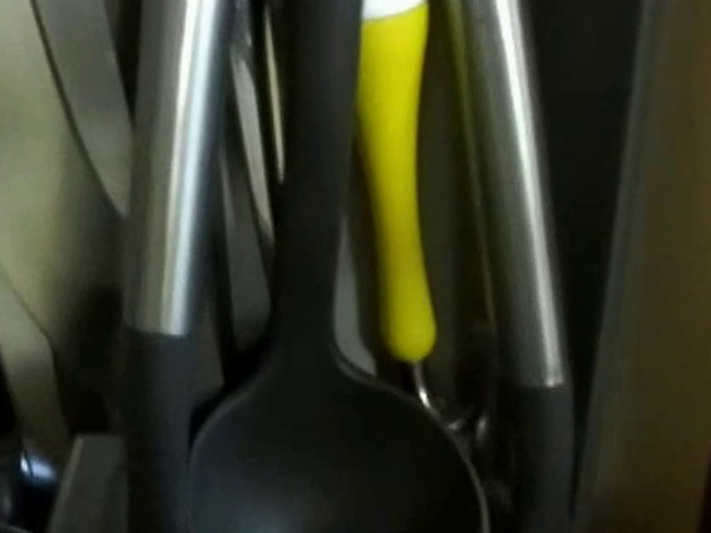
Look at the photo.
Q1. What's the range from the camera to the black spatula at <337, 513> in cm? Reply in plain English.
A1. From the viewpoint of this photo, the black spatula at <337, 513> is 30.4 centimeters away.

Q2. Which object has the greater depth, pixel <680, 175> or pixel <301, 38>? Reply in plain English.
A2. For pixel <680, 175> versus pixel <301, 38>, the deeper object is pixel <680, 175>.

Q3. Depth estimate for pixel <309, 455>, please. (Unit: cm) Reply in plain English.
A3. Measured from the camera, pixel <309, 455> is 30.4 centimeters away.

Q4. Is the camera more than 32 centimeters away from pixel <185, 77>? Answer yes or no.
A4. No.

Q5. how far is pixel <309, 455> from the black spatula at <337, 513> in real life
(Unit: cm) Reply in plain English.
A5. Taking depth into account, the black spatula at <337, 513> and pixel <309, 455> are 1.8 centimeters apart.

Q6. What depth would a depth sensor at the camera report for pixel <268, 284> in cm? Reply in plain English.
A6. From the viewpoint of this photo, pixel <268, 284> is 29.8 centimeters away.

